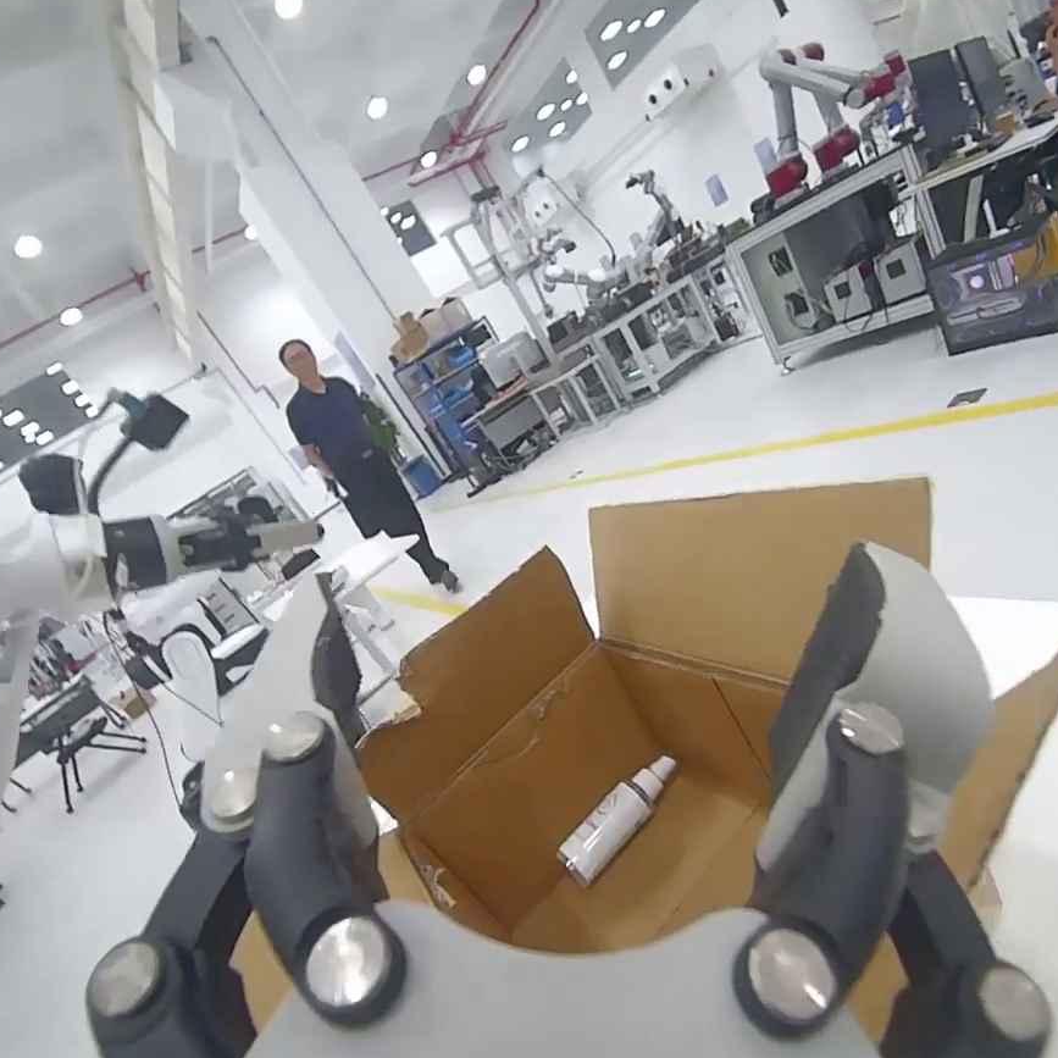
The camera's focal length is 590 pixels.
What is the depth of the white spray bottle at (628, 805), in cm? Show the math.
Physical span ≈ 13.5 cm
Opposite edges: (570, 871), (672, 758)
Span in the image = √((672 - 570)² + (871 - 758)²) = 152 px
Depth = focal length · physical span / span in the image = 590 · 13.5 / 152 = 52.4 cm
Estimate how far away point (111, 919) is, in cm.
226.9
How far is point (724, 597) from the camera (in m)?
0.394
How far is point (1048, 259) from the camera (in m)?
2.157
